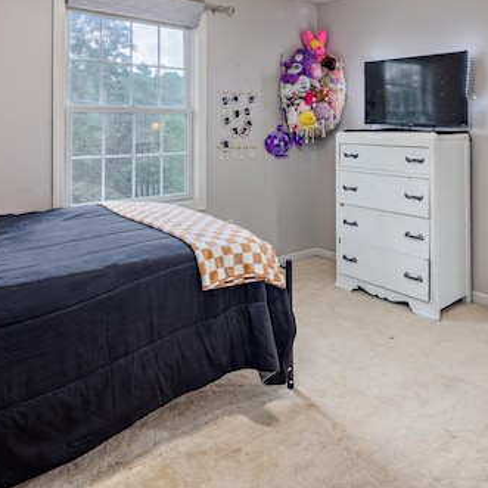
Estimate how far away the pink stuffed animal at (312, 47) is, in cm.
430.9
